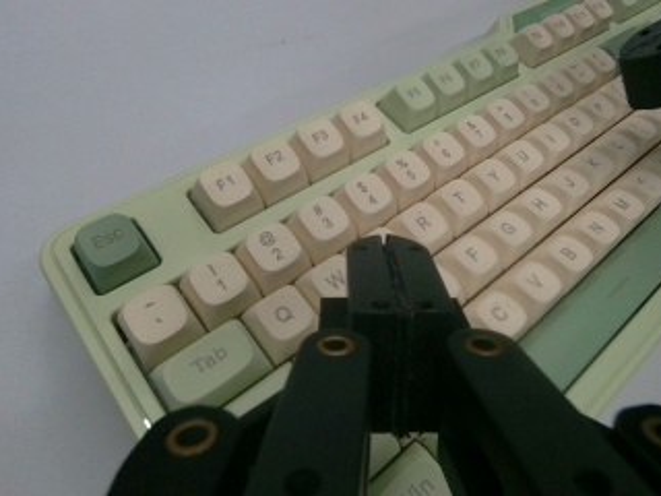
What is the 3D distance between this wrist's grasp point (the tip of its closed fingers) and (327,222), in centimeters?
3.5

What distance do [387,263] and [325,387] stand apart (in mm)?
35

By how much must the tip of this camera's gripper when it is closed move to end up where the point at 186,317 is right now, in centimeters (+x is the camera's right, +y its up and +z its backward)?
(-5.0, -1.1, -0.7)

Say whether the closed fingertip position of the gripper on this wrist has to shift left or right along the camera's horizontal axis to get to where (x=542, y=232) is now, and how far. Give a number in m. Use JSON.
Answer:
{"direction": "right", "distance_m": 0.064}

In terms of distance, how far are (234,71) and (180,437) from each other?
21.8 centimetres

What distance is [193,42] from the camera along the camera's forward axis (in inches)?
9.79

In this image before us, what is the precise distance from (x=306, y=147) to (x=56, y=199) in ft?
0.349

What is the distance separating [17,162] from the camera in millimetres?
190

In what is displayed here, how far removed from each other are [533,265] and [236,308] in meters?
0.096

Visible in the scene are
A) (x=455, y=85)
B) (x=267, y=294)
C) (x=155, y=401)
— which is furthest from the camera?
(x=455, y=85)

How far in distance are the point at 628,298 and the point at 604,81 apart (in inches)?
4.85

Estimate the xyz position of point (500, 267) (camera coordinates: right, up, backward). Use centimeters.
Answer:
(5.6, -0.7, -14.7)

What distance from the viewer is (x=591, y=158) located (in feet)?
0.588

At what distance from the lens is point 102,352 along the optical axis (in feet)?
0.395

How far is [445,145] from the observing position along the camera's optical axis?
0.549 feet

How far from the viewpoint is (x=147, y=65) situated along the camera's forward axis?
0.769 ft

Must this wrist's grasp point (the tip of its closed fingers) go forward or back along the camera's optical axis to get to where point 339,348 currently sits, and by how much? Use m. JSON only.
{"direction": "back", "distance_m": 0.044}

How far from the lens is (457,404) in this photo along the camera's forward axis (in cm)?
6.5

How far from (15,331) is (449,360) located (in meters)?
0.148

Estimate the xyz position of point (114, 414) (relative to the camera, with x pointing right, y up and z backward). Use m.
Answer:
(-0.066, -0.051, -0.137)

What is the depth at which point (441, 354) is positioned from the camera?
7.1 centimetres

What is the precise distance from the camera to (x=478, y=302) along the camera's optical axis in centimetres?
13.7

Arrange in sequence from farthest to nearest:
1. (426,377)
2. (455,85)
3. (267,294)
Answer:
(455,85), (267,294), (426,377)

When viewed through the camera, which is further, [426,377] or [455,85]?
[455,85]

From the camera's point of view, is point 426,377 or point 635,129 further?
point 635,129

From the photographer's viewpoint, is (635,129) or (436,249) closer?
(436,249)

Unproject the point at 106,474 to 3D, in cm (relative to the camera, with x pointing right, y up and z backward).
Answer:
(-6.4, -6.5, -12.8)
